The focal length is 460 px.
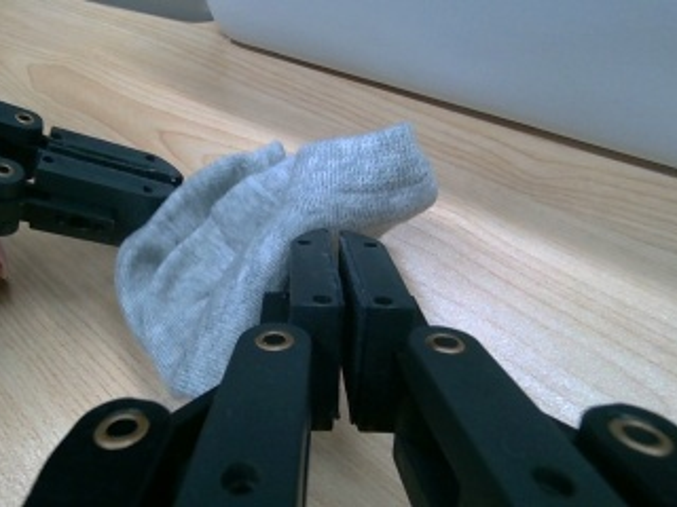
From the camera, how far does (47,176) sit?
0.115 m

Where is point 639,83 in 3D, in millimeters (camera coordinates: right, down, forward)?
(86, -49, 140)

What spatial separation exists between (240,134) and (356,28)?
0.206 ft

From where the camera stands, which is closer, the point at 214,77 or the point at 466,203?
the point at 466,203

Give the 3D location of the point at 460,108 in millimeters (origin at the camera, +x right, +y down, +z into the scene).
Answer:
(48, -58, 188)

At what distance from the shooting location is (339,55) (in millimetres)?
199

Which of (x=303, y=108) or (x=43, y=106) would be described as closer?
(x=303, y=108)

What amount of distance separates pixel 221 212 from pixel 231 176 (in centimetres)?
1.5

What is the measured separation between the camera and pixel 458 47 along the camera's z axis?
163 millimetres

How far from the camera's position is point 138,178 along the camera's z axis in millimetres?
126

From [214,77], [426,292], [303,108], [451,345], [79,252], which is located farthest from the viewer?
[214,77]

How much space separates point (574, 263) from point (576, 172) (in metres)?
0.038

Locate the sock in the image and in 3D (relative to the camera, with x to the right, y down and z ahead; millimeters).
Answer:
(271, 231), at (-14, -5, 94)

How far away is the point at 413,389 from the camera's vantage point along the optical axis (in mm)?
68

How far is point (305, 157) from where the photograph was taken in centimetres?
9.5

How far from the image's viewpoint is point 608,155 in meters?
0.165

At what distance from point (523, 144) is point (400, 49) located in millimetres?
58

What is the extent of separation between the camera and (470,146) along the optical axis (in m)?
0.174
